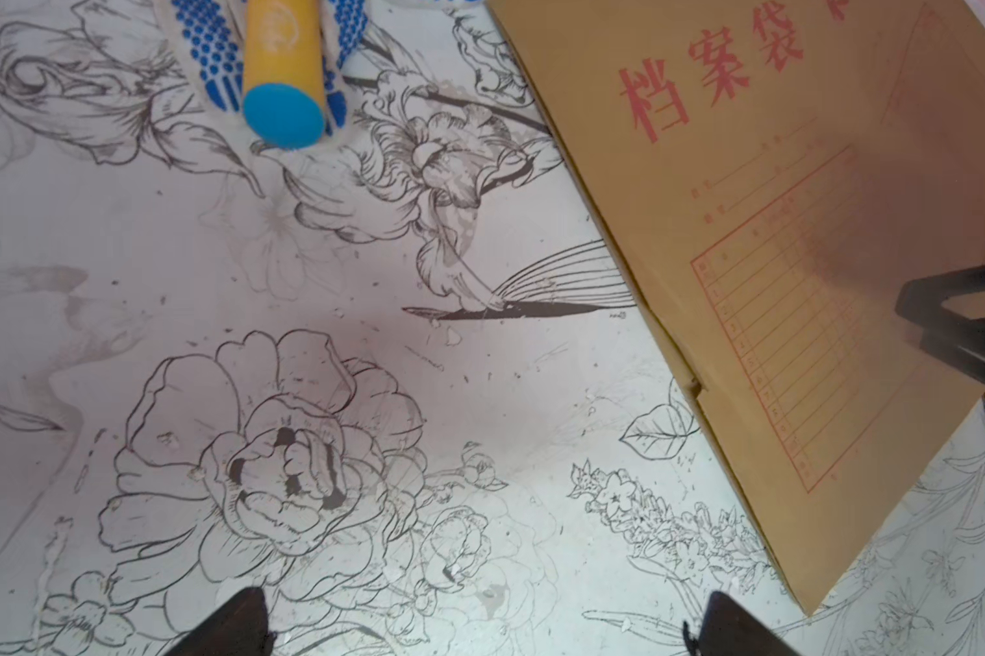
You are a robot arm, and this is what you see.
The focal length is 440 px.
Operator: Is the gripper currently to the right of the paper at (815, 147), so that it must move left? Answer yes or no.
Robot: No
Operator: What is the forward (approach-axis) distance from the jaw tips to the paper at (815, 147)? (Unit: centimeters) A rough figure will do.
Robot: About 24 centimeters
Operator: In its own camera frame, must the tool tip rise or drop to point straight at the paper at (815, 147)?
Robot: Up
